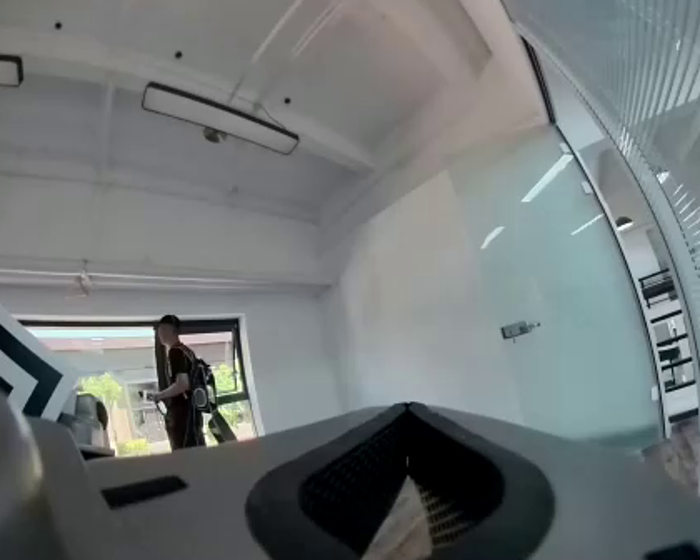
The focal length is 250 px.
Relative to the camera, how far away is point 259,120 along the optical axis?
1694 millimetres

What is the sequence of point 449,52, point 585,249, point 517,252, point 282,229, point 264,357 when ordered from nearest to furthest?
point 585,249
point 517,252
point 449,52
point 264,357
point 282,229

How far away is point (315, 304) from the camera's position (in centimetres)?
344.6

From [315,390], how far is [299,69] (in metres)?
3.323

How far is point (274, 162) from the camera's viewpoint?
279.7cm

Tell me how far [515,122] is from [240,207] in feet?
10.181

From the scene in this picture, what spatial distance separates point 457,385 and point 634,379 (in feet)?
4.287

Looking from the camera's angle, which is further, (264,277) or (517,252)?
(264,277)

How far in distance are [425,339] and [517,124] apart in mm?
2040

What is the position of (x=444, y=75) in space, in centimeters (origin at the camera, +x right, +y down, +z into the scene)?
(84.1, -208.1, 199.8)

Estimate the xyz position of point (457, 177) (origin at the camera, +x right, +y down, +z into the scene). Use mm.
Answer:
(856, -859, 1850)

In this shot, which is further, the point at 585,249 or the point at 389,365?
the point at 389,365

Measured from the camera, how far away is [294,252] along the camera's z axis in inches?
131.40

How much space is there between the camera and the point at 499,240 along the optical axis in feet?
5.170

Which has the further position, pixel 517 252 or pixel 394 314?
pixel 394 314

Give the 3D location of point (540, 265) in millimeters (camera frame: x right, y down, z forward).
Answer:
(1233, -96, 1336)

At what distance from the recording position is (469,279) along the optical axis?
6.020ft

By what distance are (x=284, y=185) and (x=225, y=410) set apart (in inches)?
106.87

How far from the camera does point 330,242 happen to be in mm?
3311

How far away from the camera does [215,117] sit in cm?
155.1

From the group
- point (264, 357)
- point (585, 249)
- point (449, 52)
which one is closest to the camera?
point (585, 249)

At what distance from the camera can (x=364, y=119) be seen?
97.89 inches

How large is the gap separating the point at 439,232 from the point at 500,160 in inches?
30.98
